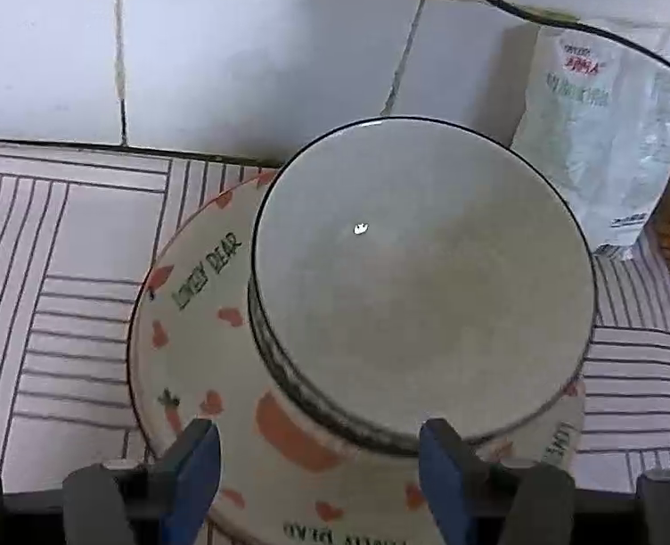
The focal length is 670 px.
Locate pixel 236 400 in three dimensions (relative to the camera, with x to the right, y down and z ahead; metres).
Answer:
(-0.042, 0.055, 0.280)

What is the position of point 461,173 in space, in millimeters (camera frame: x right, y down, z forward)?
(47, -36, 240)

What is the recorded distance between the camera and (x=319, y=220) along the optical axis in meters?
0.22

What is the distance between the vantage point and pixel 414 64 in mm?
347

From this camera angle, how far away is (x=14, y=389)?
0.29 meters

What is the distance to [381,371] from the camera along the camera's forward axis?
0.673ft

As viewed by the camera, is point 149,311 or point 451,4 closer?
point 149,311

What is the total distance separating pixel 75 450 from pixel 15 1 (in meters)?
0.23

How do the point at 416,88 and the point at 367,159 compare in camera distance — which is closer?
the point at 367,159

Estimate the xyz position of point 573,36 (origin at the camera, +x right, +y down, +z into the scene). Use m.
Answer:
(0.121, -0.119, 0.308)

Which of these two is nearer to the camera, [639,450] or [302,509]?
[302,509]

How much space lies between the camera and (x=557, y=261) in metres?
0.23

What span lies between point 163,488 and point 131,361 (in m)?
0.17

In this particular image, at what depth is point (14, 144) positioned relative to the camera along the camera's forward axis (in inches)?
14.78

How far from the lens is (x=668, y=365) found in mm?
368

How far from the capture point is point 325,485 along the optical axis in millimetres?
266

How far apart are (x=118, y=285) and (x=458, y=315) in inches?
7.21

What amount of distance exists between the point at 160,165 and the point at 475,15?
0.19 m

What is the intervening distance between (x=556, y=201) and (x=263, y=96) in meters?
0.19

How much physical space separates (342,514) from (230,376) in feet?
0.25

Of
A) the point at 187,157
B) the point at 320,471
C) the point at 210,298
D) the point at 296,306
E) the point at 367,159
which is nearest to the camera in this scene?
the point at 296,306

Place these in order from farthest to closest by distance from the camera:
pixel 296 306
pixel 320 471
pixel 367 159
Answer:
pixel 320 471
pixel 367 159
pixel 296 306

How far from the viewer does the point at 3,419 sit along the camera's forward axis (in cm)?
27.7
